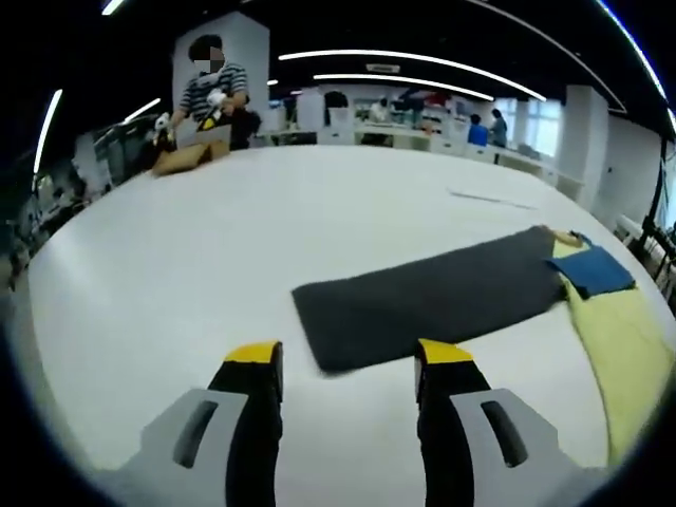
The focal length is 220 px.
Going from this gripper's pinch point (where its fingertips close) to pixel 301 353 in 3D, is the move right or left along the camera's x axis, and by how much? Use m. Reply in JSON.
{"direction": "left", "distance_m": 0.030}

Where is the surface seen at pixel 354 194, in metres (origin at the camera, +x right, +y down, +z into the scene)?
(0.013, -0.101, 0.409)

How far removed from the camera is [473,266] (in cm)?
23.0

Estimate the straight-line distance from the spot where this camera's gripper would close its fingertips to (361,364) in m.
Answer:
0.035

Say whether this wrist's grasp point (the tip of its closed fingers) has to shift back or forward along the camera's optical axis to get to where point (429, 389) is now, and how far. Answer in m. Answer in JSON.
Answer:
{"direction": "back", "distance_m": 0.059}

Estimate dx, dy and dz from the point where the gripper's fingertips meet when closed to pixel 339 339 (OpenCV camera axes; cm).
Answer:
(-0.3, 1.7, 3.3)

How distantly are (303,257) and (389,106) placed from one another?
6.257m

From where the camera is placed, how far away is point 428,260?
24.1 centimetres

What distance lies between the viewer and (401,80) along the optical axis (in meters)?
4.651

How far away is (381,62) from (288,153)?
19.351 feet

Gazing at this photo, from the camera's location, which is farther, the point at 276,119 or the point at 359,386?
the point at 276,119

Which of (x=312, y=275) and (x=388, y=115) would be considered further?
(x=388, y=115)

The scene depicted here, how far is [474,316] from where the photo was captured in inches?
6.70

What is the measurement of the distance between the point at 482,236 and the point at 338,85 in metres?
6.485

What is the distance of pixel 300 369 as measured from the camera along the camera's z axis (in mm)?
136

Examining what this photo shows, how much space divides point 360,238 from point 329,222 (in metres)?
0.061

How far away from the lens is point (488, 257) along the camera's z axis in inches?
9.64

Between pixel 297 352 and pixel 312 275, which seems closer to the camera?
pixel 297 352

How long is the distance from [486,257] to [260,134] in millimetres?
2537

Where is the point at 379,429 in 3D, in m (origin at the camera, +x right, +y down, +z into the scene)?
(0.019, 0.106, 0.100)

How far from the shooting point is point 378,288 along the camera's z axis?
0.204 meters

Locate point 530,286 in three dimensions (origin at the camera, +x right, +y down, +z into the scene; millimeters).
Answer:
(213, 44, 193)

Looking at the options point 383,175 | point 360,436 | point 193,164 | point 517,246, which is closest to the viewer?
point 360,436

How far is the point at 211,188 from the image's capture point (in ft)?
1.586

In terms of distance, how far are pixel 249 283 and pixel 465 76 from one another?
21.972 feet

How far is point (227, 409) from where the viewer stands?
51 millimetres

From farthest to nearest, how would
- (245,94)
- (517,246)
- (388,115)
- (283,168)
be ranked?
(388,115), (245,94), (283,168), (517,246)
